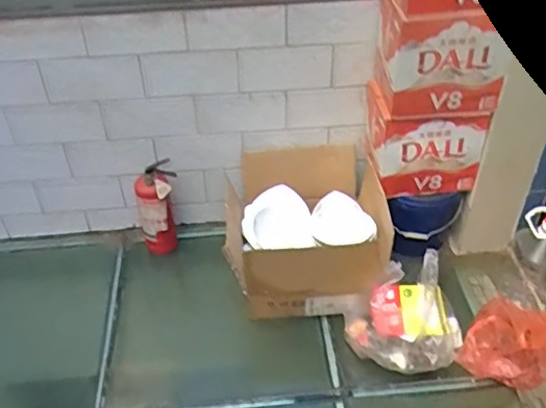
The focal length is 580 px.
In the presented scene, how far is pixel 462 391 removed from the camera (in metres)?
1.682

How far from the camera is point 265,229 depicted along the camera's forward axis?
1.827 m

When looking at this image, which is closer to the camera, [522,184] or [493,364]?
[493,364]

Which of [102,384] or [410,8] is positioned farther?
[102,384]

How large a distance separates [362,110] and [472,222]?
51.8 cm

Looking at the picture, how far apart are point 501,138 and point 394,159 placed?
32.5cm

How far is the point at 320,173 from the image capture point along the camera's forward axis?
2.005 m

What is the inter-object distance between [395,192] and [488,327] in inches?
19.59

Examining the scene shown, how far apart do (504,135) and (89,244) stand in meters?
1.456

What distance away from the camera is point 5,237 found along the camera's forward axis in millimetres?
2078

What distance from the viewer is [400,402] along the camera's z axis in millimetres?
1683

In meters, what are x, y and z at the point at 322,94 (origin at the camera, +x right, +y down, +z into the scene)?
(0.159, -0.352, 1.866)

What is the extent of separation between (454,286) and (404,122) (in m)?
0.609

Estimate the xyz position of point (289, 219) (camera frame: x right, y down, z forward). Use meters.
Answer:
(0.051, 0.048, 1.842)

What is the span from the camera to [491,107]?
166.0 centimetres

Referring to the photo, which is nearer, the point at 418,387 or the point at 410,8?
the point at 410,8

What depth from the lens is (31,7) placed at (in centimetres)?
156.8

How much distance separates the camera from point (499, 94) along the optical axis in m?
1.632

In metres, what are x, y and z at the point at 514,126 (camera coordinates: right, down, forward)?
(0.710, -0.228, 1.714)

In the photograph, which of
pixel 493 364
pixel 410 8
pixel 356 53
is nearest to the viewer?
pixel 410 8

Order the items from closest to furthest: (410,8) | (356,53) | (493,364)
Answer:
(410,8) < (493,364) < (356,53)

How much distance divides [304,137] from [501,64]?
2.160ft

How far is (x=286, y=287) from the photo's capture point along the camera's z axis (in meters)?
1.741
